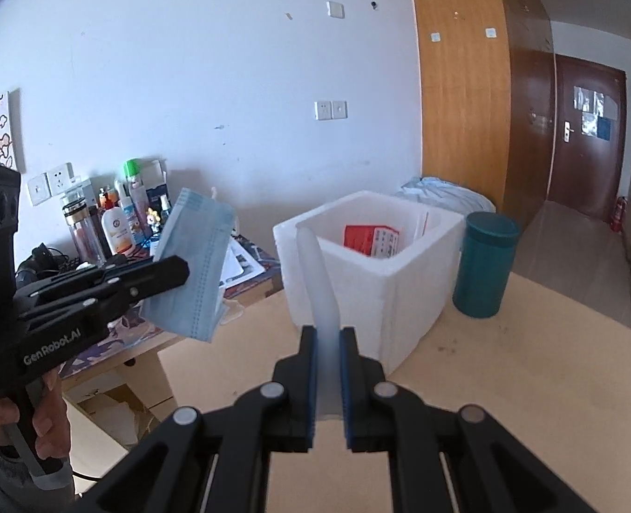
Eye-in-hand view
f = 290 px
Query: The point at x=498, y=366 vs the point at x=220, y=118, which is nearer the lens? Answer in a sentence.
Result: The point at x=498, y=366 is closer to the camera.
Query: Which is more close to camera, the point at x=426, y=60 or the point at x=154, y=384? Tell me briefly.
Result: Should be the point at x=154, y=384.
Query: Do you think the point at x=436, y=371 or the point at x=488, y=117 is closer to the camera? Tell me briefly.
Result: Going with the point at x=436, y=371.
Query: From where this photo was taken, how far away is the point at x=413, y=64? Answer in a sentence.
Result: The camera is 135.1 centimeters from the point at x=413, y=64.
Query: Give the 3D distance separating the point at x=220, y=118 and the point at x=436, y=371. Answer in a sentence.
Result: It comes to 99.2 centimeters.
